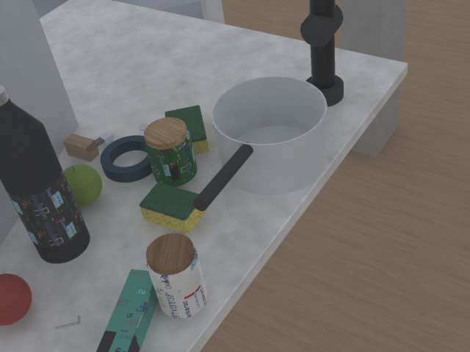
### Taking depth into account, what's the distance between the point at column 320, row 166 and the jar at column 170, row 152?
(A) 5 in
(B) 10 in
B

### Taking depth into account, what's the distance between the pot at column 268, row 122 and the point at column 438, row 303?
(A) 67 in
(B) 42 in
B

### Taking depth into account, what's the distance between the point at column 375, row 17 and the point at column 6, row 54?
(A) 55 in
(B) 97 in
(C) 31 in
(D) 18 in
A

### Taking depth into account, what's the distance between the point at column 142, row 205 and the point at column 108, row 177?
(A) 6 in
(B) 11 in
(C) 20 in
(D) 3 in
A

### Please report the distance between the lens and the point at column 142, row 205.
(A) 40 in
(B) 125 in
(C) 23 in
(D) 71 in
A

### the depth at the jar at column 170, row 152?
(A) 28 in
(B) 41 in
B

### what is distance of the pot at column 268, row 122 to the camera
(A) 70 in
(B) 47 in
B

